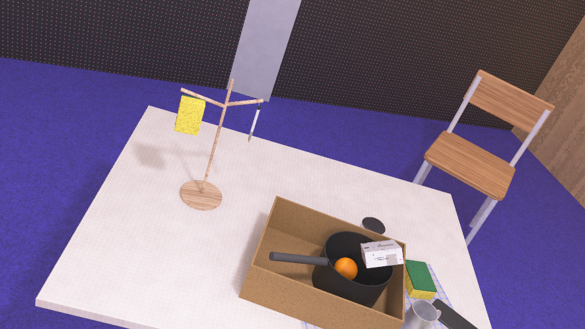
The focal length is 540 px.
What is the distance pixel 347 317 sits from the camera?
1.35 meters

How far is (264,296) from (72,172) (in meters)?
1.55

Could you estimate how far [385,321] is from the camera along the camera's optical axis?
1.33m

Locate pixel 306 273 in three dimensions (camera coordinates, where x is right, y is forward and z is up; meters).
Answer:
(0.039, 1.518, -0.306)

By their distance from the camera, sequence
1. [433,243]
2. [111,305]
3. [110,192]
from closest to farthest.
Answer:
[111,305] < [110,192] < [433,243]

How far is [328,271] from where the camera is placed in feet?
4.65

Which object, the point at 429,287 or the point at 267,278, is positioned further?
the point at 429,287

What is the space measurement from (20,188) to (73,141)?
42.6 cm

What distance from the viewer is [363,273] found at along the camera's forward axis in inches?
62.42

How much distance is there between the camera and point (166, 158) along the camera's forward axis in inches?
68.68

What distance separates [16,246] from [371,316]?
1500 millimetres

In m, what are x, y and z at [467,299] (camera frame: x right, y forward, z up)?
(0.529, 1.643, -0.408)

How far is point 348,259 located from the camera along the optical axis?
59.58 inches

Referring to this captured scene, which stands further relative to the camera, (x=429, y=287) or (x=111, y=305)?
(x=429, y=287)

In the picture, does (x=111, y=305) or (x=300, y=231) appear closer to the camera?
(x=111, y=305)

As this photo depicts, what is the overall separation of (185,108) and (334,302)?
624 mm

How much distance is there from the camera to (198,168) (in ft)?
5.75

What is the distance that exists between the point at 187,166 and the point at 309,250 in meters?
0.48

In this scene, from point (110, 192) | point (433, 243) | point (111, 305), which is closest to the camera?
point (111, 305)

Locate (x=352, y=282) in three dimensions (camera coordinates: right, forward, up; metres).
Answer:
(0.152, 1.382, -0.300)

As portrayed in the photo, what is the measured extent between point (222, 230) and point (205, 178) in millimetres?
164

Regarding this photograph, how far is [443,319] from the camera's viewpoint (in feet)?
5.02

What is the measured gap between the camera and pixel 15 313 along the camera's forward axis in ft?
6.23
